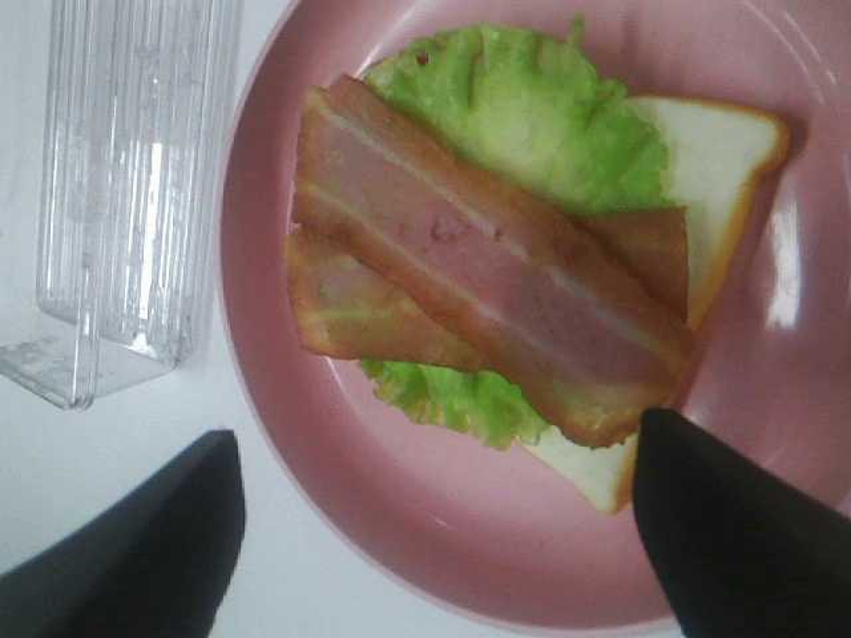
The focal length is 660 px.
**Let's figure out how wide the bacon seen at (486, 255) is.
A. 1.7 in B. 0.4 in C. 0.8 in**
A

**What's the range from the camera to the bacon seen at (486, 255)?
A. 2.5 in B. 11.6 in C. 4.2 in D. 7.0 in**
D

**How far is the lettuce seen at (515, 99) from me, looking through this camera?
A. 7.0 in B. 3.8 in**
A

